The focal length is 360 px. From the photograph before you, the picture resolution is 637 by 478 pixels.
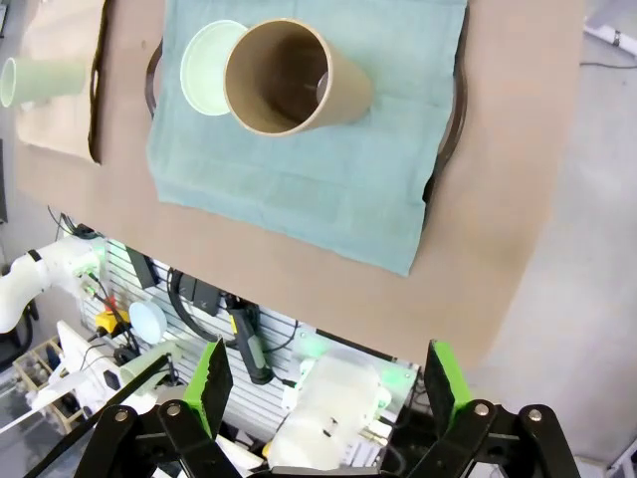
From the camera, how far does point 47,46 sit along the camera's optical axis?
52.3 centimetres

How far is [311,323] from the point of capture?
0.49m

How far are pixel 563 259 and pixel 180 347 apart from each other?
1.30 metres

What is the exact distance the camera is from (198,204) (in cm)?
49.7

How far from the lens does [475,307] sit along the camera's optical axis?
1.303 feet

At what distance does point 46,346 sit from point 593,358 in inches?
167.20

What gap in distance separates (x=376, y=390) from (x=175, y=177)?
50.2 cm

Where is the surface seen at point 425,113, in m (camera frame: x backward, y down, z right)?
(-0.345, -0.139, 0.106)

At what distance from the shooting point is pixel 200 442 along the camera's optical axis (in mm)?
82

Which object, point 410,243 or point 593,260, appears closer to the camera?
point 410,243

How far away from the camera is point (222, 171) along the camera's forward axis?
453mm

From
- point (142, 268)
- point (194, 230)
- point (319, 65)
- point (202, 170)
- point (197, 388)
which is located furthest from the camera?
point (142, 268)

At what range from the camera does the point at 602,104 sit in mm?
901

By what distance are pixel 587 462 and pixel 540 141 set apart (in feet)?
6.50

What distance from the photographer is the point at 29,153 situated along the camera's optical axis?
666 mm

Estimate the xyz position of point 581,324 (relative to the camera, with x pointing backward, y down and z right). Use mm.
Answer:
(-1158, 304, 1031)

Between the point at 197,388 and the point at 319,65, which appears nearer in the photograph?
the point at 197,388

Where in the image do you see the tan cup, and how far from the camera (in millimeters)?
(290, 79), 336 millimeters
